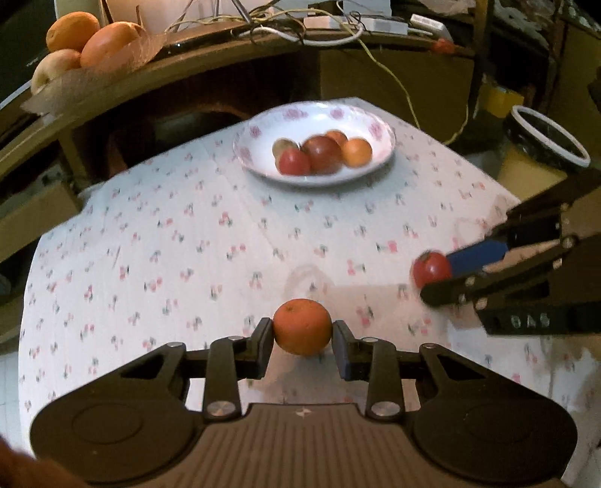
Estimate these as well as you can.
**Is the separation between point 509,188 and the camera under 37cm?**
no

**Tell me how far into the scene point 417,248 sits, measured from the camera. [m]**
About 0.226m.

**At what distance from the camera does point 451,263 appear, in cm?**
18.4cm, roughly.

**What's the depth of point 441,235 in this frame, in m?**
I'd say 0.232m.

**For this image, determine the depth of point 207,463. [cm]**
Around 4.1cm.

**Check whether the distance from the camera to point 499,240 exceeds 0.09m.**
yes

